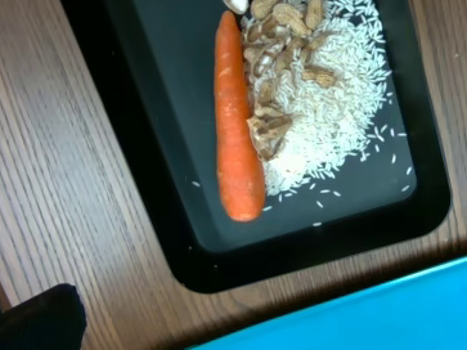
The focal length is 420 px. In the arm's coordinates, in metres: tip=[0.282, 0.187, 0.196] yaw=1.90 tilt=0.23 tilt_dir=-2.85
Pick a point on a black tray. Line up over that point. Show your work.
Black tray: at (125, 5)
Where the gripper would land: (280, 151)
Gap right in the picture ≈ -0.102 m
Gap up in the picture ≈ 0.091 m
Picture right, in the arm's axes = (cos(yaw), sin(yaw)) = (cos(1.90), sin(1.90)) = (-0.323, 0.946)
Picture up, in the arm's axes = (-sin(yaw), cos(yaw)) = (-0.946, -0.323)
Move = gap right · picture right + gap up · picture up = -0.102 · (-0.323, 0.946) + 0.091 · (-0.946, -0.323) = (-0.053, -0.126) m
Target = tip + move = (0.282, 0.187) + (-0.053, -0.126) = (0.229, 0.061) m
Distance to move = √((-0.053)² + (-0.126)²) = 0.137 m
Lined up to begin with (within 0.02 m)? 0.137 ≥ 0.02, so no
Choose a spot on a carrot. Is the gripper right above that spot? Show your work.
Carrot: at (239, 173)
Where the gripper would land: (280, 151)
Gap right in the picture ≈ -0.026 m
Gap up in the picture ≈ -0.013 m
Picture right, in the arm's axes = (cos(yaw), sin(yaw)) = (cos(1.90), sin(1.90)) = (-0.323, 0.946)
Picture up, in the arm's axes = (-sin(yaw), cos(yaw)) = (-0.946, -0.323)
Move = gap right · picture right + gap up · picture up = -0.026 · (-0.323, 0.946) + (-0.013) · (-0.946, -0.323) = (0.021, -0.020) m
Target = tip + move = (0.282, 0.187) + (0.021, -0.020) = (0.303, 0.167) m
Distance to move = √(0.021² + (-0.020)²) = 0.029 m
Lined up (within 0.02 m)? 0.029 ≥ 0.02, so no
